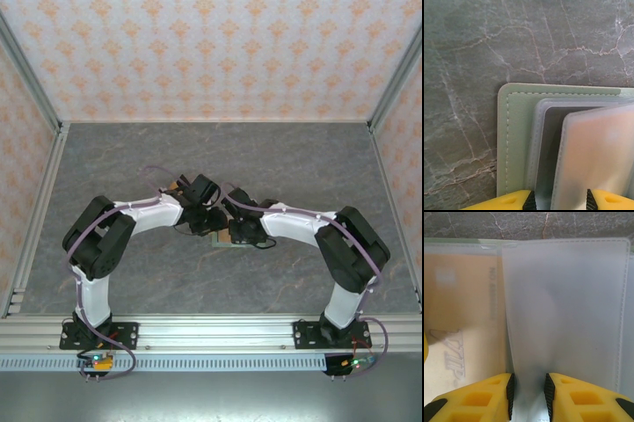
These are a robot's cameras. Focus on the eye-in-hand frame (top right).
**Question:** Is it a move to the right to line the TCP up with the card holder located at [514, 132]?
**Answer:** nope

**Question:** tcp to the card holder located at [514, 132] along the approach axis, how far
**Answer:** Looks like 0.6 centimetres.

